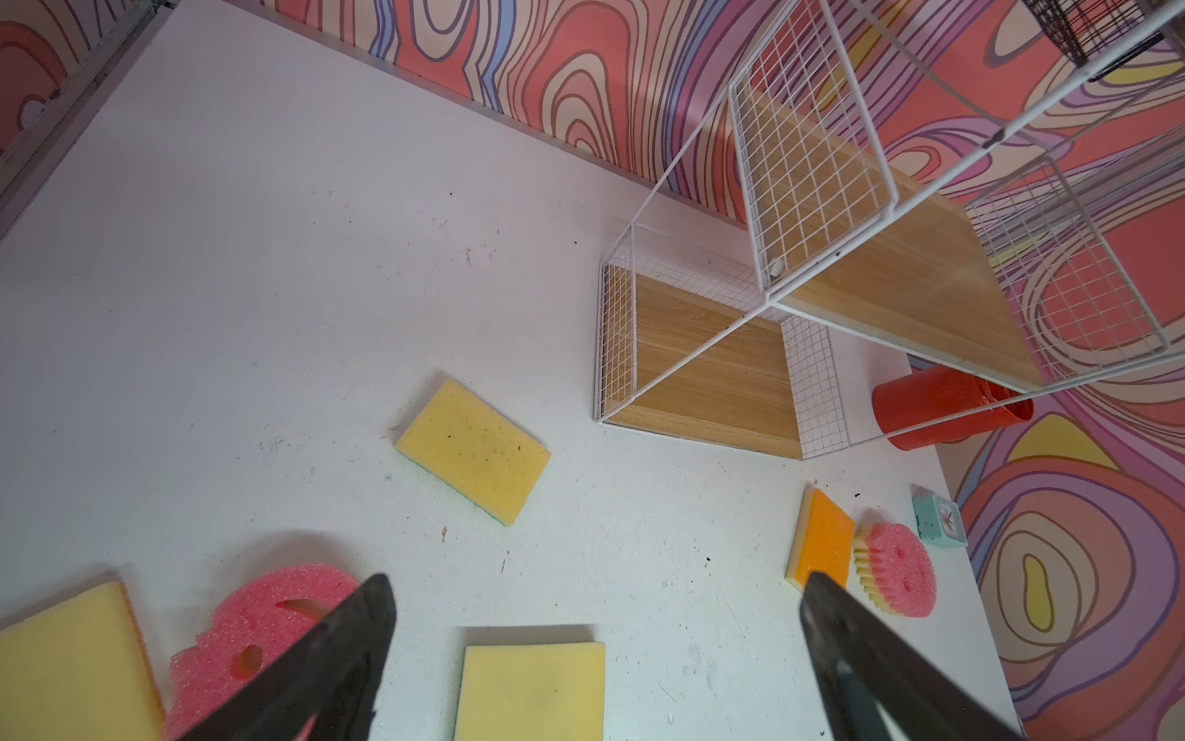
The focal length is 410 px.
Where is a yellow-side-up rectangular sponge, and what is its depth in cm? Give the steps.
Location: (463, 441)
Edges: (421, 411), (532, 488)
Size in pixels = √((532 - 421)² + (488 - 411)²) = 135 px
Physical size ≈ 11.3 cm
Depth = focal length · physical size / size in pixels = 410 · 11.3 / 135 = 34.3 cm
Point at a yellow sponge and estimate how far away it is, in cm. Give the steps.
Location: (532, 690)
Edges: (460, 691), (604, 691)
Size in pixels = 604 - 460 = 144 px
Physical size ≈ 11.1 cm
Depth = focal length · physical size / size in pixels = 410 · 11.1 / 144 = 31.6 cm
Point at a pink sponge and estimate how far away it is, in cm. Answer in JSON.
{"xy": [895, 567], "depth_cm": 49.9}
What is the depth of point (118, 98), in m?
0.354
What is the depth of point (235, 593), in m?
0.250
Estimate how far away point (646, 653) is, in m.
0.376
